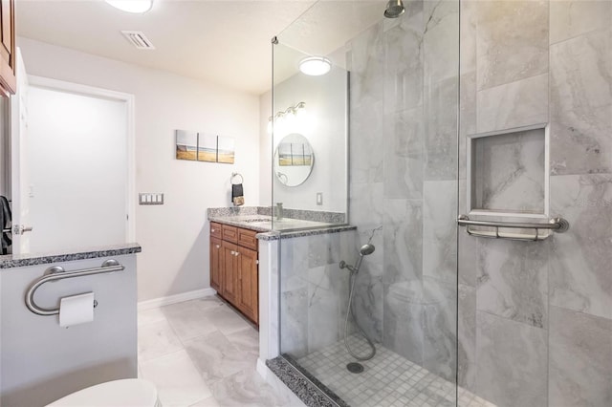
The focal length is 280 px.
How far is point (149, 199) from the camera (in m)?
2.91
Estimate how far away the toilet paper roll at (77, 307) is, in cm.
128.3
